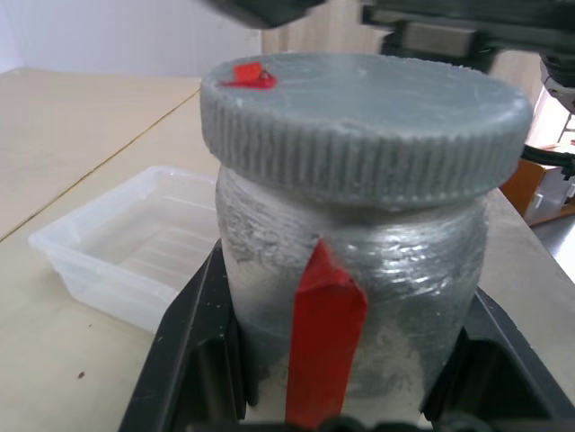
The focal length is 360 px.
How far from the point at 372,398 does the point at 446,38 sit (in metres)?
0.088

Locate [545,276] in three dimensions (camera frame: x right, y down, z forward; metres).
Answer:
(0.158, 0.036, 0.214)

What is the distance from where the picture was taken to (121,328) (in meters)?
0.170

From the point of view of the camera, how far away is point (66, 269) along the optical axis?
163 millimetres

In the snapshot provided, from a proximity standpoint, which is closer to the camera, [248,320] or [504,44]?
[248,320]

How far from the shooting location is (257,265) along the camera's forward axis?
0.057m

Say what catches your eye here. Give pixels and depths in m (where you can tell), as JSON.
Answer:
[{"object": "lid", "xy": [363, 112]}, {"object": "box", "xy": [125, 243], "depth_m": 0.221}]

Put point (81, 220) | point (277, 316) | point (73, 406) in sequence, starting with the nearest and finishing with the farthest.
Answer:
point (277, 316)
point (73, 406)
point (81, 220)

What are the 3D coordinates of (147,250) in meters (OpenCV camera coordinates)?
(-0.088, 0.021, 0.224)

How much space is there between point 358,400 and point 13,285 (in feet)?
0.699

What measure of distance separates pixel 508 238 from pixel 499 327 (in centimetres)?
21.7

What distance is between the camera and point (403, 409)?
0.064 metres

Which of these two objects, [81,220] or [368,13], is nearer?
[368,13]

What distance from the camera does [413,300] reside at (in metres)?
0.055

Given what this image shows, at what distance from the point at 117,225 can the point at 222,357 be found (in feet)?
0.591

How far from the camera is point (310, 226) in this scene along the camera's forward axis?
0.178ft

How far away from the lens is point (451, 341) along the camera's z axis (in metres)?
0.061

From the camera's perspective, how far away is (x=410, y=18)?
9.5cm
